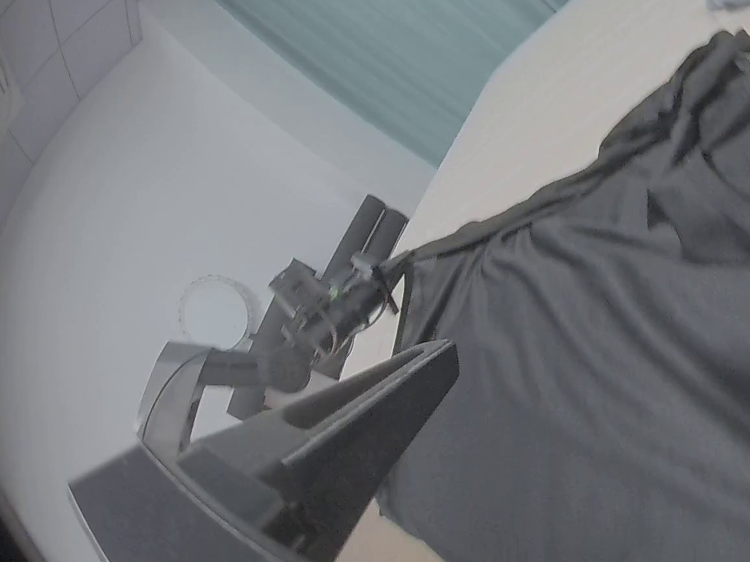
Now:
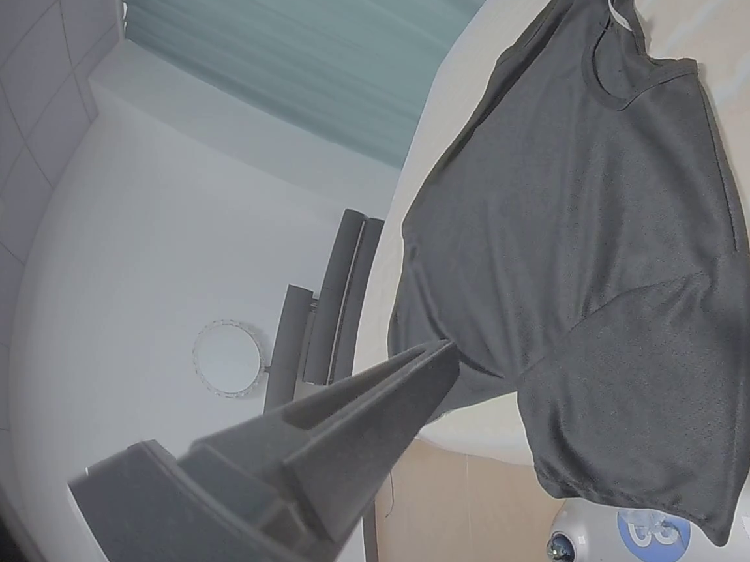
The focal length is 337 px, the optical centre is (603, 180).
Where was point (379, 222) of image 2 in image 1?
[402, 217]
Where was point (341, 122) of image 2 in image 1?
[382, 106]
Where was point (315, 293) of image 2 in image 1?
[318, 272]
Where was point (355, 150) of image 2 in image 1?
[390, 136]
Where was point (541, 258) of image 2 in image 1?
[659, 408]
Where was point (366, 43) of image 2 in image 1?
[423, 32]
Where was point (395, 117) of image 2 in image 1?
[437, 112]
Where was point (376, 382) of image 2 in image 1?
on the gripper
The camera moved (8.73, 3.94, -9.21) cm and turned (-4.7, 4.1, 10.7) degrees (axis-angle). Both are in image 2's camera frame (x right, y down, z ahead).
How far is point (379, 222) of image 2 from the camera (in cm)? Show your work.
Match in image 1: (402, 217)
Lens distortion: too large to triangulate
Depth ≈ 218.0 cm
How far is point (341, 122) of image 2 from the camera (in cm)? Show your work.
Match in image 1: (382, 106)
Lens distortion: too large to triangulate
Depth ≈ 203.8 cm
